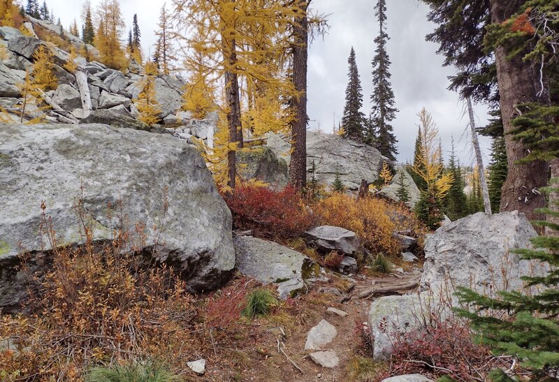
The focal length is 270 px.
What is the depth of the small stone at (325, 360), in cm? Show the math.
Edges: (310, 358), (339, 358)
True size ≈ 34.6 cm
Size in the image = 339 − 310 = 29 px
Depth = focal length × true size ÷ size in the image = 270 × 34.6 ÷ 29 = 322.1 cm
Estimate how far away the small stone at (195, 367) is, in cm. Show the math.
Edges: (186, 363), (206, 363)
True size ≈ 18.8 cm
Size in the image = 206 − 186 = 20 px
Depth = focal length × true size ÷ size in the image = 270 × 18.8 ÷ 20 = 253.8 cm
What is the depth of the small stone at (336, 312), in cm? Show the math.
Edges: (327, 308), (347, 315)
True size ≈ 34.9 cm
Size in the image = √((347 − 327)² + (315 − 308)²) = 21 px
Depth = focal length × true size ÷ size in the image = 270 × 34.9 ÷ 21 = 448.7 cm
